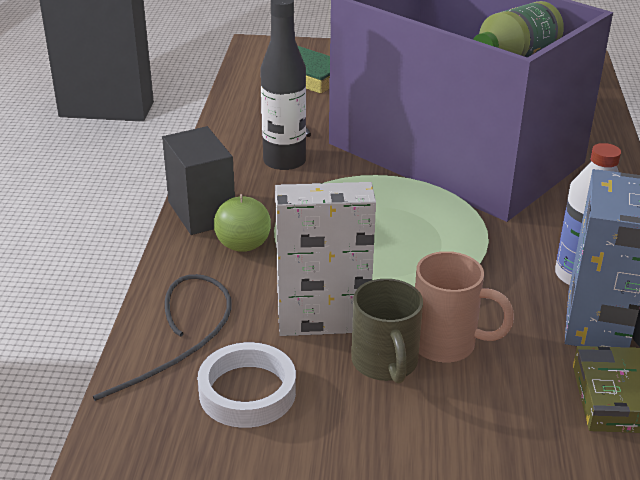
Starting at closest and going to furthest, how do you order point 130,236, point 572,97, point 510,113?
point 510,113 → point 572,97 → point 130,236

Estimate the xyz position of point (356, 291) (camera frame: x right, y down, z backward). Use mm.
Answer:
(37, 52, -993)

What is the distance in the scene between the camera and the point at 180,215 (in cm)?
123.0

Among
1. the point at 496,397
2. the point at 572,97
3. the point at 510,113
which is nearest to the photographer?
the point at 496,397

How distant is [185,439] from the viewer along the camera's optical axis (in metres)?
0.93

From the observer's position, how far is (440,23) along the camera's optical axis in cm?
141.6

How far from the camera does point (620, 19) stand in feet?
11.89

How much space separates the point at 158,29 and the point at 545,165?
8.218 feet

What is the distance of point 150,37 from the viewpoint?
11.338 ft

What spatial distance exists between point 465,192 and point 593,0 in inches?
110.01

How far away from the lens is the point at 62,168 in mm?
2718

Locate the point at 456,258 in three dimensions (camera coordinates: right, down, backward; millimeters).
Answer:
(143, 19, -1024)

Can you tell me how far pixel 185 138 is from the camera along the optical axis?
47.59 inches

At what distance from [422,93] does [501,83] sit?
0.12m

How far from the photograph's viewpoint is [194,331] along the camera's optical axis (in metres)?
1.06

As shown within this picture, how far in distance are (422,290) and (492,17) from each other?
1.347ft

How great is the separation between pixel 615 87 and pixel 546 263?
514mm

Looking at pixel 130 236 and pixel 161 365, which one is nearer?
pixel 161 365

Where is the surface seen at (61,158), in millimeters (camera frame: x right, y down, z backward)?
(-732, -231, -2762)

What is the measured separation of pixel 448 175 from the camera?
4.173 feet

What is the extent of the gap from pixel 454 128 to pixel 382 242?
0.17 m

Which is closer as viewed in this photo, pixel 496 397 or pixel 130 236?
pixel 496 397

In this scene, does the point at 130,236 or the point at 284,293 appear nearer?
the point at 284,293
